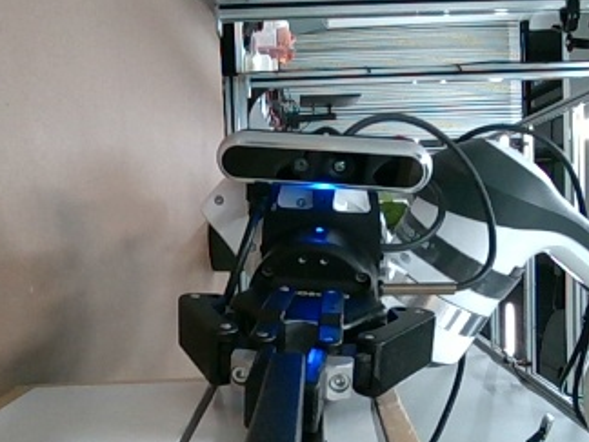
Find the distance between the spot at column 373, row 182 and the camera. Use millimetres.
It's about 344 mm away.
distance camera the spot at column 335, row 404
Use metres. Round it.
0.32 m or so.
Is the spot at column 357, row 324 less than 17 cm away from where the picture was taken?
nope
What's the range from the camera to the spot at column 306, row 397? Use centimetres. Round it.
Somewhere near 24 cm.
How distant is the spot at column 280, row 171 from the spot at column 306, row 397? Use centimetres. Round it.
I'd say 13 cm.
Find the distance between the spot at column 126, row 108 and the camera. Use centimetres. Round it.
About 68 cm.
